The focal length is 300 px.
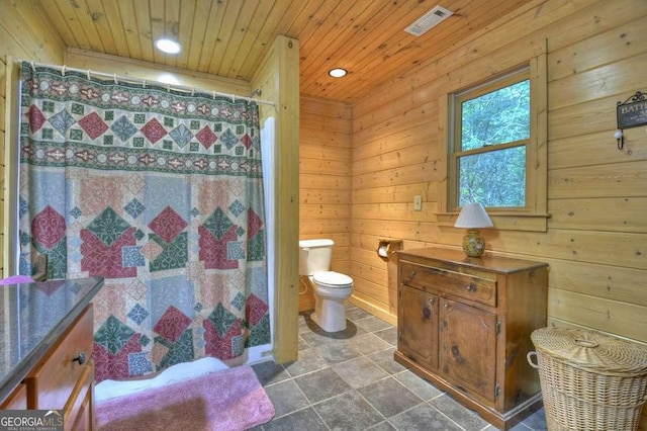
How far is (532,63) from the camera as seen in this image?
1.82 metres

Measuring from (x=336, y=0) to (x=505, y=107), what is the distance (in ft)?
4.26

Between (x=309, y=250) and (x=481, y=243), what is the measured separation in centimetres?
152

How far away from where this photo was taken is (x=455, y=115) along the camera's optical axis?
7.71ft

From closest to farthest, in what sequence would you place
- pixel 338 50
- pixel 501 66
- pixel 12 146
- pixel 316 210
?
pixel 12 146
pixel 501 66
pixel 338 50
pixel 316 210

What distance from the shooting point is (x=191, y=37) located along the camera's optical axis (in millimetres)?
2158

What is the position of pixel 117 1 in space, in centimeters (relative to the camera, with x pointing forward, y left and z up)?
(179, 121, 126)

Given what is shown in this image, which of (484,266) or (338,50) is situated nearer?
(484,266)

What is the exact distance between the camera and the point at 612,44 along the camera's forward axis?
1512mm

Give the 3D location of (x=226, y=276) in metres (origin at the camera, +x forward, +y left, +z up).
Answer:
(2.05, 0.65, -0.41)

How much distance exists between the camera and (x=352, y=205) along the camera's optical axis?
11.4ft

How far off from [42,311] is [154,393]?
137cm

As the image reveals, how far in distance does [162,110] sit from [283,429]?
1931mm

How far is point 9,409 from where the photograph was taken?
20.6 inches

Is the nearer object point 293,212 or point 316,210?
point 293,212

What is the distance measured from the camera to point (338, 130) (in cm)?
339

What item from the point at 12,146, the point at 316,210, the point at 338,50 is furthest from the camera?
the point at 316,210

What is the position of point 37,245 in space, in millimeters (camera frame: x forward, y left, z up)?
(1614, 1519, -159)

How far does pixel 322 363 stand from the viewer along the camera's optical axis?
86.1 inches

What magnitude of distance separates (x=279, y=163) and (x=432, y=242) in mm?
1372

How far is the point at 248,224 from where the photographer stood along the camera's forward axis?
6.97ft

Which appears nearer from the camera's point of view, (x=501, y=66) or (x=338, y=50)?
(x=501, y=66)

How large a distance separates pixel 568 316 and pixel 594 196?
0.66m
